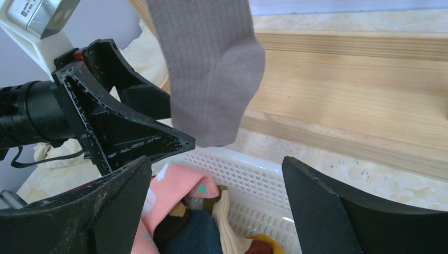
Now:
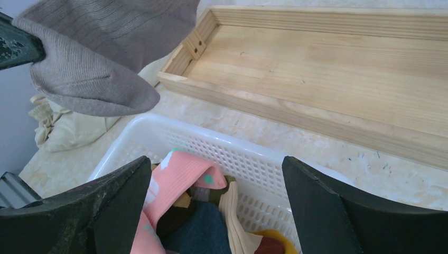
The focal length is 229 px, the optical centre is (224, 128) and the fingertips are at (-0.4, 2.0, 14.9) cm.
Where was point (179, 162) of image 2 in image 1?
[174, 173]
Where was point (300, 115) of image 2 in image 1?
[285, 127]
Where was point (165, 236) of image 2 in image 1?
[162, 244]
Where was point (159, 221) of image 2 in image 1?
[156, 229]
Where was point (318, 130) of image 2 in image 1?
[302, 141]
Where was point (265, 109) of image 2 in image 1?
[254, 123]
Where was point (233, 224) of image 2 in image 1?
[224, 228]
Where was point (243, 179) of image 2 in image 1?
[234, 187]
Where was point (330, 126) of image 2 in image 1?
[312, 136]
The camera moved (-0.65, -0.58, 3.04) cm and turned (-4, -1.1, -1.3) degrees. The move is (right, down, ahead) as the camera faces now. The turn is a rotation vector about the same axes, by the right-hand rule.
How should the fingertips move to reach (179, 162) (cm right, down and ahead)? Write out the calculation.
In image 1: (174, 173)
Lens distortion: small
With the camera's turn undone = (174, 173) rotated by (4, 1.1, 1.3) degrees = (178, 155)
Parallax in y = 155 - 162 = -7 px, too small to triangulate
Depth: about 34.3 cm
Right of the camera = (x - centre x) * depth / focal length = (179 - 224) * 34.3 / 229 = -6.7 cm
Down from the camera = (y - centre y) * depth / focal length = (162 - 128) * 34.3 / 229 = 5.1 cm
Offset = (right, down, depth) - fingertips = (-6.7, 5.1, 34.3) - (-0.4, 2.0, 14.9) = (-6.3, 3.1, 19.4) cm
If I closed now, would that point be between the fingertips? no
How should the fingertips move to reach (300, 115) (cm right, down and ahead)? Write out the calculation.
In image 1: (285, 127)
Lens distortion: small
With the camera's turn undone = (285, 127) rotated by (4, 1.1, 1.3) degrees = (290, 112)
Parallax in x = 290 - 300 = -10 px
Pixels from centre = 290 - 224 = 66 px
Depth = (focal length * move right - pixels from centre * move ahead) / parallax = (229 * (-0.65) - 66 * 3.04) / (-10) = (-148.85 - 200.64) / (-10) = -349.49 / (-10) = 34.9 cm
Right of the camera = (x - centre x) * depth / focal length = (300 - 224) * 34.9 / 229 = 11.6 cm
Down from the camera = (y - centre y) * depth / focal length = (115 - 128) * 34.9 / 229 = -2.0 cm
Offset = (right, down, depth) - fingertips = (11.6, -2.0, 34.9) - (-0.4, 2.0, 14.9) = (12.0, -4.0, 20.0) cm
If I closed now, would that point be between the fingertips? no
